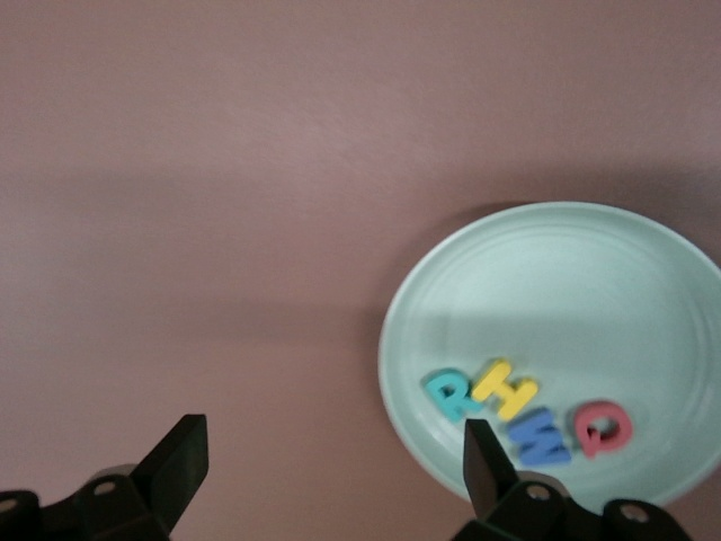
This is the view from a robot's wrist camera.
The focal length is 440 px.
What movement along the gripper's own three axes takes its tips to the mint green plate at pixel x=599, y=303? Right: 15.1 cm, then up: 3.7 cm, then forward: 9.8 cm
